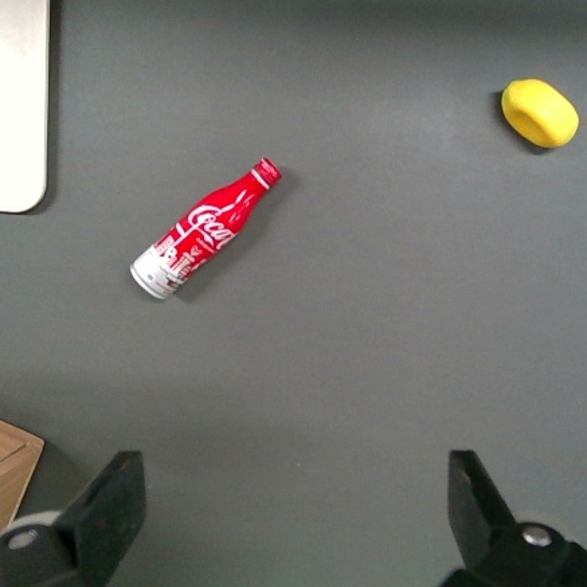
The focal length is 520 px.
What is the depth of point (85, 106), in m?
0.57
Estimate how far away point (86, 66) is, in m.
0.57
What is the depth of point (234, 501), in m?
0.61
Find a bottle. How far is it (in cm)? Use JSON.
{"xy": [216, 218], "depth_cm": 52.5}
